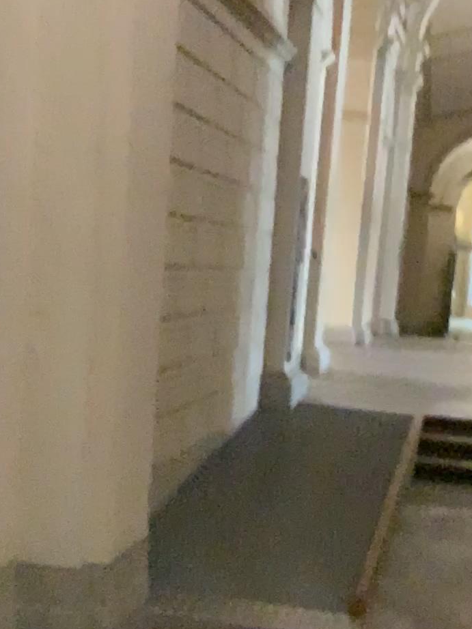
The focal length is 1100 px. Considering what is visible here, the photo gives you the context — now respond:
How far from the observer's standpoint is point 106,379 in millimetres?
4286

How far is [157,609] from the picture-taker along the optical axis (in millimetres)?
4700

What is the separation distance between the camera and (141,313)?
4520 millimetres

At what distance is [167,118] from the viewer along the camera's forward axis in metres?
4.59

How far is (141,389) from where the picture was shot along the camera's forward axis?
4561 millimetres

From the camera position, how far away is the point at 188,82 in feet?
16.0

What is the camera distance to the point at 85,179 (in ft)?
13.7

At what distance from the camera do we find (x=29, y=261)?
13.2ft

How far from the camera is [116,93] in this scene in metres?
4.25
